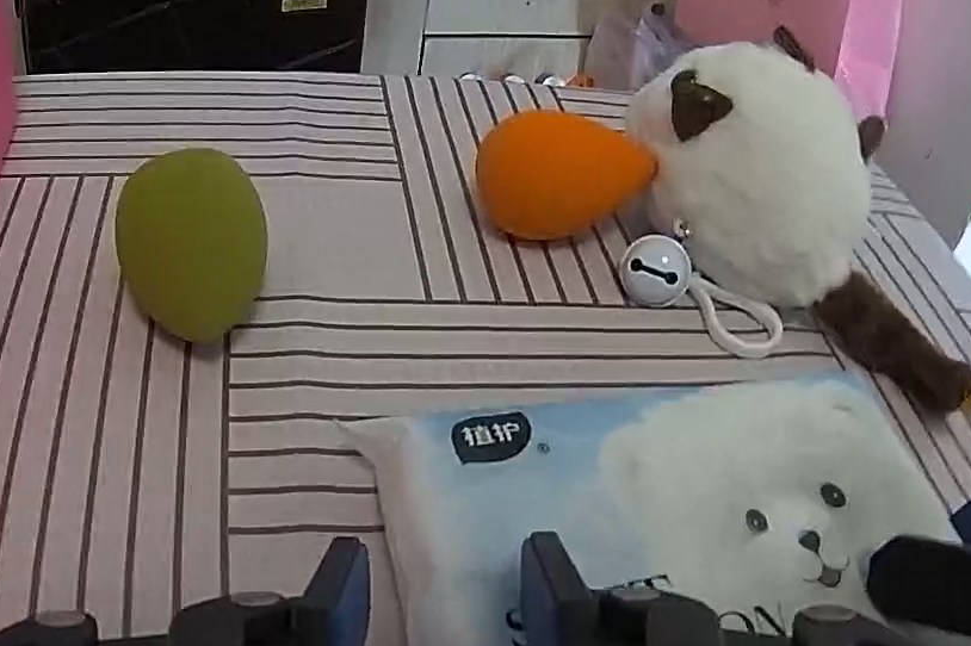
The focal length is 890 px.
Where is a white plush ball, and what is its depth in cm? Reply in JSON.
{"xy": [766, 190], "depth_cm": 23.3}
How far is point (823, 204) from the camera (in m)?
0.232
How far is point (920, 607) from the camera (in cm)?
15.4
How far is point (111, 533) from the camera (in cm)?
17.4
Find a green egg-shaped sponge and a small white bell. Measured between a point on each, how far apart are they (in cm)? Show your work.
Green egg-shaped sponge: pixel (195, 261), depth ≈ 20.3 cm
Small white bell: pixel (650, 273), depth ≈ 24.8 cm
Difference across the image ≈ 11.7 cm
Depth difference = 24.8 - 20.3 = 4.5 cm
Distance = √(difference across the image² + depth difference²) = √(11.7² + 4.5²) = 12.5 cm
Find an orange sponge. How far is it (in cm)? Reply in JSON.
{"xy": [551, 179], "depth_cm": 24.8}
